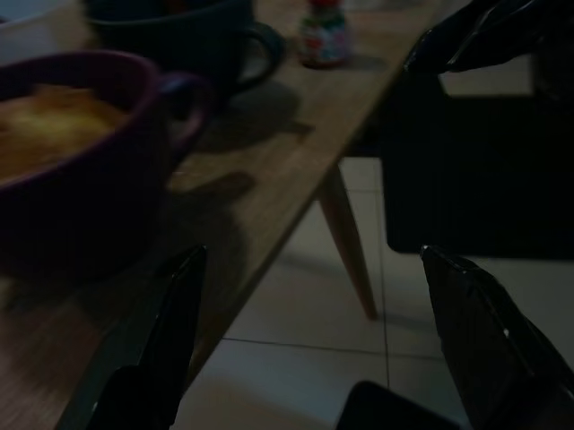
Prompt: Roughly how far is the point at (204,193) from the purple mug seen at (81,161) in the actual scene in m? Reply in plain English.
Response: 0.085 m or so.

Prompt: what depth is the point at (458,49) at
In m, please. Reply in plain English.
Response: About 0.188 m.

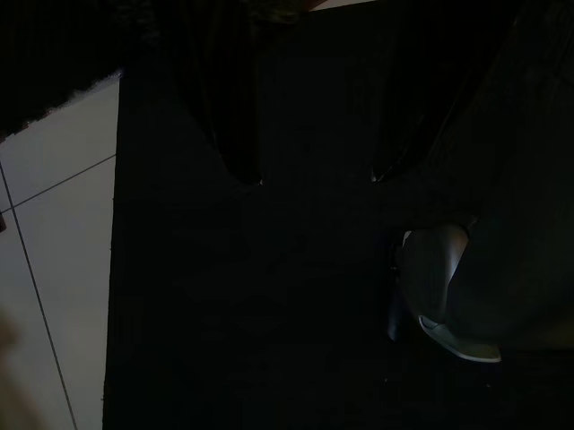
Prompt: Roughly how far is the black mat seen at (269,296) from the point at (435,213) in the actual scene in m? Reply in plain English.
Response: 0.326 m or so.

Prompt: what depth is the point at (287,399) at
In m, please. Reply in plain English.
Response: About 0.560 m.

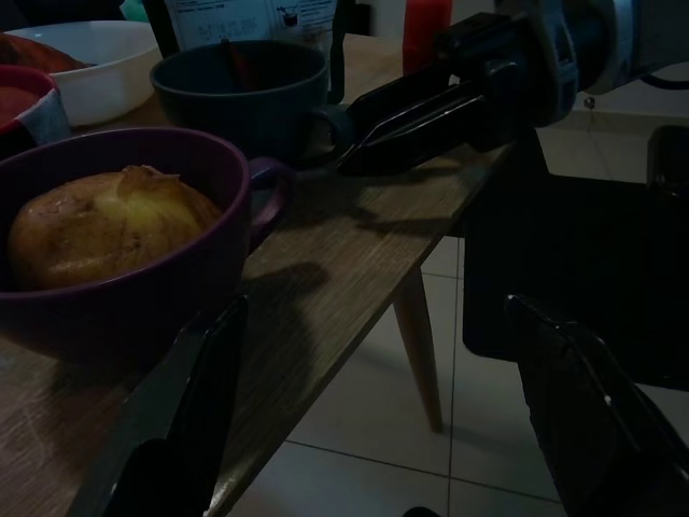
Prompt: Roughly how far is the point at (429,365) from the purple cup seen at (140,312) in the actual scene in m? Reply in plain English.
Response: 0.601 m or so.

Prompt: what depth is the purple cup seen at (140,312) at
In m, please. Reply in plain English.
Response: About 0.127 m.

